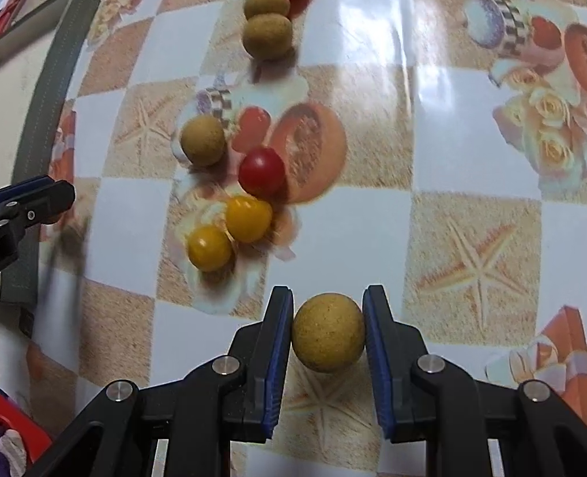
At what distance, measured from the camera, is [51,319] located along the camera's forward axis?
0.692 ft

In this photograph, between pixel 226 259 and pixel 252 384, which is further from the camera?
pixel 226 259

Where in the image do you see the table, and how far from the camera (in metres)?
[478,230], 0.140 metres

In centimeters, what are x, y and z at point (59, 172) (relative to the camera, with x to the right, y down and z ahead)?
(-18.2, -4.6, 22.7)

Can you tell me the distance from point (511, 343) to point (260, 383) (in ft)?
0.38

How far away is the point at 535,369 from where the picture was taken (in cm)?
12.4

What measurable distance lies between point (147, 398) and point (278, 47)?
16.9cm

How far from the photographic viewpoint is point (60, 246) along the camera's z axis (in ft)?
0.71

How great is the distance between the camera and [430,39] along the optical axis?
15.7 cm

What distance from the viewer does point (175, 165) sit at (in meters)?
0.19

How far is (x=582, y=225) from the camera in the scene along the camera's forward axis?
0.12 m

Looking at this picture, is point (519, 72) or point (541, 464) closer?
point (541, 464)

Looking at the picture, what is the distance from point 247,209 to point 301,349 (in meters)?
0.07

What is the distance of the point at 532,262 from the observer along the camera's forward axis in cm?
13.1

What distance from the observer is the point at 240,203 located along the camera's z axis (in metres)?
0.16

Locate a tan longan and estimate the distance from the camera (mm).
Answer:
[328,333], 103 mm

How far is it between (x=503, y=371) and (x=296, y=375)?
9.4 centimetres

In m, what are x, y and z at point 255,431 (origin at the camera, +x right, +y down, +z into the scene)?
(-0.009, 0.040, 0.065)

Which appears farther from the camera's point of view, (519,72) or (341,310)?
(519,72)
